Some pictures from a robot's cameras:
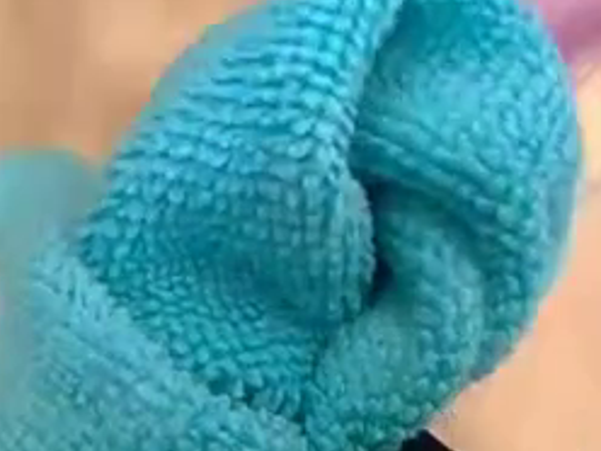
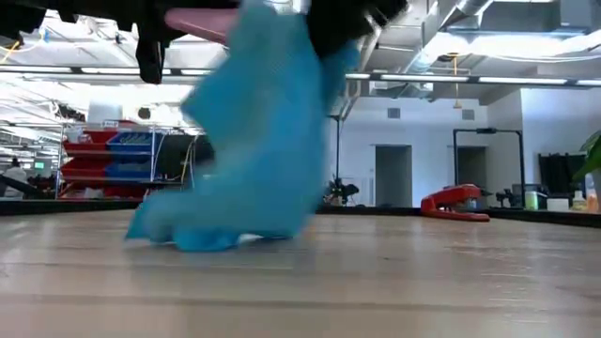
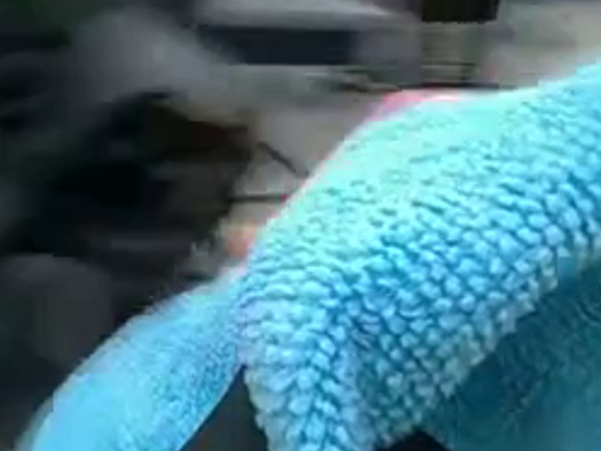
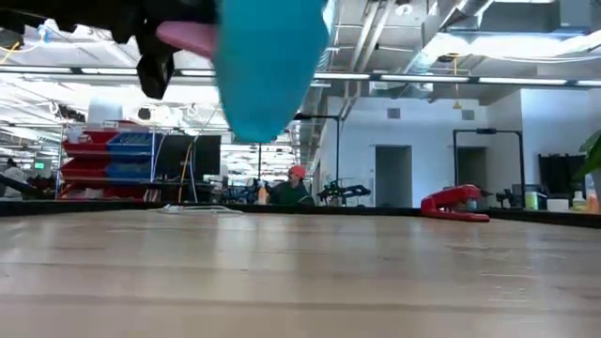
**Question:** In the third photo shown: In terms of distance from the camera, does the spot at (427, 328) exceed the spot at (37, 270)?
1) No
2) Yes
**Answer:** 1) No

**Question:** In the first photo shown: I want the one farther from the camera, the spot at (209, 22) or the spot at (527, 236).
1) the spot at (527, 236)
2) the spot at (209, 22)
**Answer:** 2) the spot at (209, 22)

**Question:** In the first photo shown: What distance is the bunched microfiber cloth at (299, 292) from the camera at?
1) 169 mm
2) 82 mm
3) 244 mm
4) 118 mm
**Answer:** 2) 82 mm

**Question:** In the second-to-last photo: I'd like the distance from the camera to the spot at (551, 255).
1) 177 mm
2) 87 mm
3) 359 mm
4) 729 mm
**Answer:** 2) 87 mm

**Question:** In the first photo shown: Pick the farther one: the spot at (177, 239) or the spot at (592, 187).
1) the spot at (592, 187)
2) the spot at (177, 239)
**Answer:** 1) the spot at (592, 187)

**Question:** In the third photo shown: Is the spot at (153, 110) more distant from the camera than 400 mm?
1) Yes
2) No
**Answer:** 2) No

